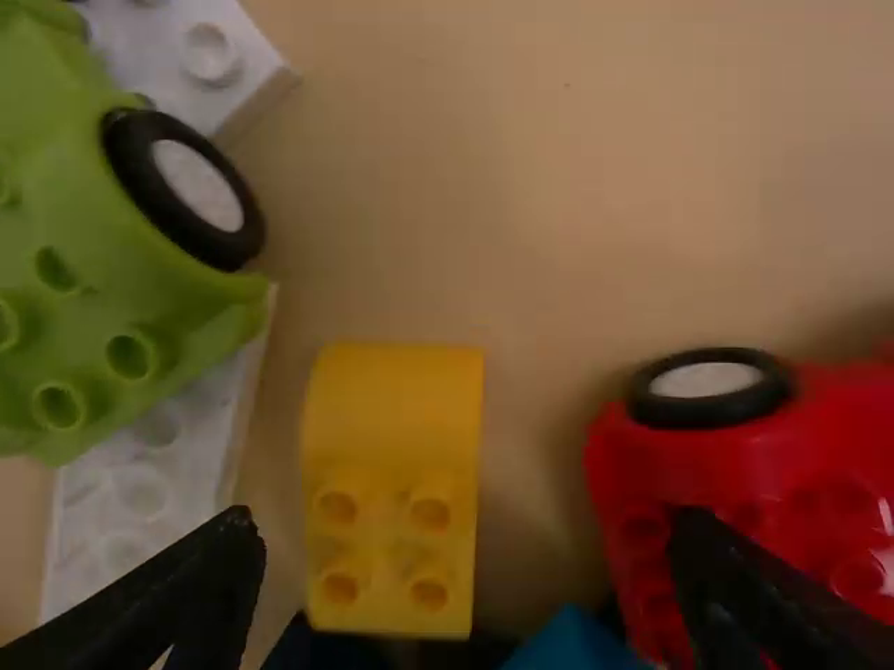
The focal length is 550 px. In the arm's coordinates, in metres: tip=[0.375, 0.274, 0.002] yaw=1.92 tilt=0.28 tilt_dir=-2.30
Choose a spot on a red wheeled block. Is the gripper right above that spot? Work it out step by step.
Red wheeled block: pixel (755, 489)
Spot straight below the gripper: (463, 531)
Offset right in the image ≈ 0.047 m
Offset up in the image ≈ 0.012 m
Image right, in the arm's axes = (cos(yaw), sin(yaw)) = (cos(1.92), sin(1.92)) = (-0.342, 0.940)
Image up, in the arm's axes = (-sin(yaw), cos(yaw)) = (-0.940, -0.342)
Move = offset right × image right + offset up × image up = 0.047 × (-0.342, 0.940) + 0.012 × (-0.940, -0.342) = (-0.027, 0.040) m
Goal = tip + move = (0.375, 0.274) + (-0.027, 0.040) = (0.348, 0.314) m
Distance to move = √((-0.027)² + 0.040²) = 0.048 m
Lined up (within 0.02 m)? 0.048 ≥ 0.02, so no
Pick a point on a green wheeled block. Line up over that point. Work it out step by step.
Green wheeled block: pixel (126, 264)
Spot straight below the gripper: (463, 531)
Offset right in the image ≈ -0.044 m
Offset up in the image ≈ 0.048 m
Image right, in the arm's axes = (cos(yaw), sin(yaw)) = (cos(1.92), sin(1.92)) = (-0.342, 0.940)
Image up, in the arm's axes = (-sin(yaw), cos(yaw)) = (-0.940, -0.342)
Move = offset right × image right + offset up × image up = -0.044 × (-0.342, 0.940) + 0.048 × (-0.940, -0.342) = (-0.030, -0.058) m
Goal = tip + move = (0.375, 0.274) + (-0.030, -0.058) = (0.345, 0.216) m
Distance to move = √((-0.030)² + (-0.058)²) = 0.065 m
Lined up to begin with (within 0.02 m)? 0.065 ≥ 0.02, so no
